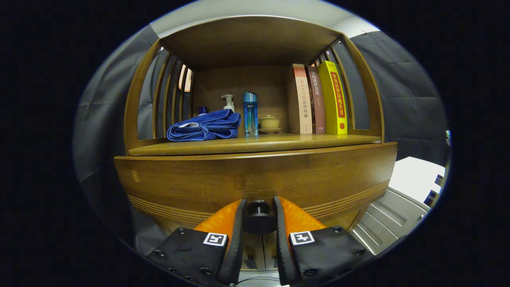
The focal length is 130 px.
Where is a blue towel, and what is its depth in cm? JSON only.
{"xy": [213, 126], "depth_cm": 28.1}
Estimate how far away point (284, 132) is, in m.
0.548
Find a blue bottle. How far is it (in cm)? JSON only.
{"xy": [248, 96], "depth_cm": 45.4}
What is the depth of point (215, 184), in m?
0.159
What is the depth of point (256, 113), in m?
0.488
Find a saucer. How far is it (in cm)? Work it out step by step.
Pixel: (268, 130)
Endpoints: (259, 131), (280, 130)
Apparent span = √((280 - 259)² + (131 - 130)²) = 21 px
True span ≈ 7.7 cm
Depth = focal length × true span / apparent span = 130 × 7.7 / 21 = 47.7 cm
